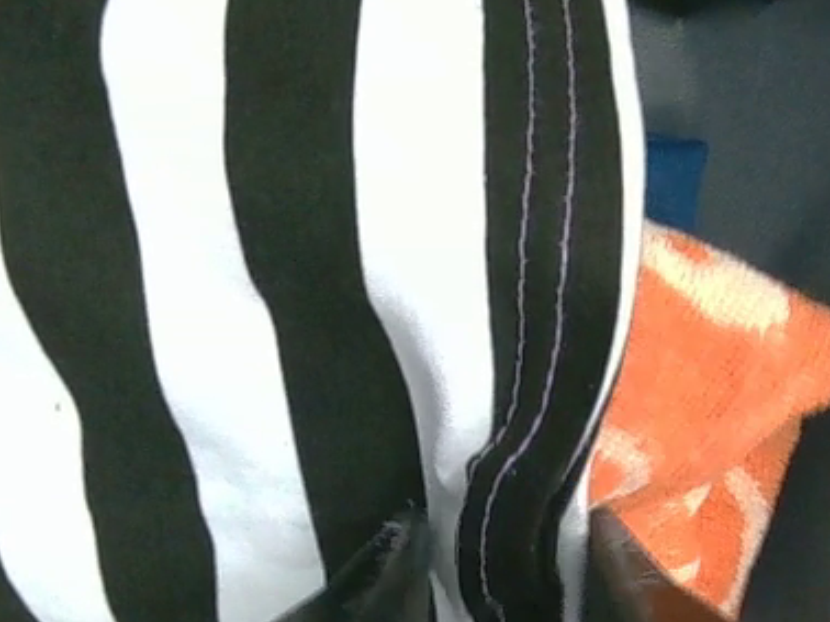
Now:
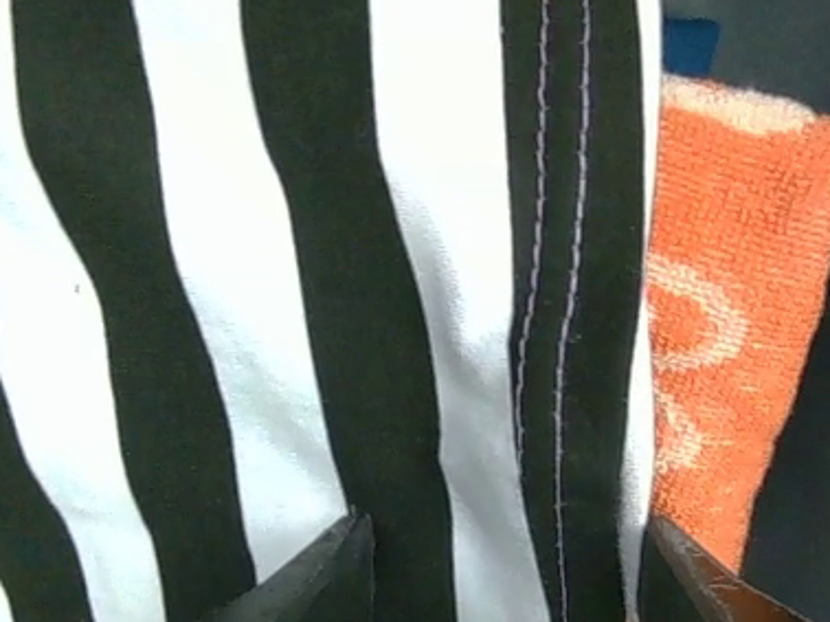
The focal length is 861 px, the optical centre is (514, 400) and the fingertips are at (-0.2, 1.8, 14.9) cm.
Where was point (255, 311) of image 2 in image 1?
[244, 432]
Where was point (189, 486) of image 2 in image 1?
[167, 598]
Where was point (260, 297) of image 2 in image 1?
[248, 419]
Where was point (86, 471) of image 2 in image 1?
[63, 583]
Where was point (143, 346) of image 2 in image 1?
[126, 463]
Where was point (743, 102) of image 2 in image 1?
[717, 280]
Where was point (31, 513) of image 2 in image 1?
out of view
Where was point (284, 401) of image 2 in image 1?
[272, 518]
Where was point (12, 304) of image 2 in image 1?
out of view
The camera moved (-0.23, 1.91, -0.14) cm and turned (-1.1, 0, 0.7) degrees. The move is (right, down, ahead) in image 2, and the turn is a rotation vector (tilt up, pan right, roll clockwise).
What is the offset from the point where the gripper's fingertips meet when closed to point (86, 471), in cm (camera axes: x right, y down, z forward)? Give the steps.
In image 1: (63, 583)
Lens distortion: small
Corrected for the turn = (63, 583) rotated by (1.1, 0, -0.7) degrees = (67, 571)
Shift in y = 571 - 471 = 100 px
Pixels from centre = 571 - 400 = 171 px
Depth = (focal length × move down - pixels from centre × move ahead) / shift = (861 × 1.91 - 171 × (-0.14)) / 100 = (1644.51 - (-23.94)) / 100 = 1668.45 / 100 = 16.7 cm
Right of the camera = (x - centre x) × depth / focal length = (86 - 514) × 16.7 / 861 = -8.3 cm
Down from the camera = (y - centre y) × depth / focal length = (471 - 400) × 16.7 / 861 = 1.4 cm
From the fingertips = (right, down, depth) - fingertips = (-8.3, 1.4, 16.7) - (-0.2, 1.8, 14.9) = (-8.1, -0.4, 1.8) cm
Is that point where the fingertips would close? no
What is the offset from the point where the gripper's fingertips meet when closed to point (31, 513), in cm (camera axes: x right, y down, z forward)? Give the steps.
In image 1: out of view, so can't triangulate
Depth ≈ 16.7 cm
Right of the camera = (x - centre x) × depth / focal length = (31 - 514) × 16.7 / 861 = -9.4 cm
Down from the camera = (y - centre y) × depth / focal length = (513 - 400) × 16.7 / 861 = 2.2 cm
From the fingertips = (right, down, depth) - fingertips = (-9.4, 2.2, 16.7) - (-0.2, 1.8, 14.9) = (-9.2, 0.4, 1.8) cm
Is that point where the fingertips would close? no
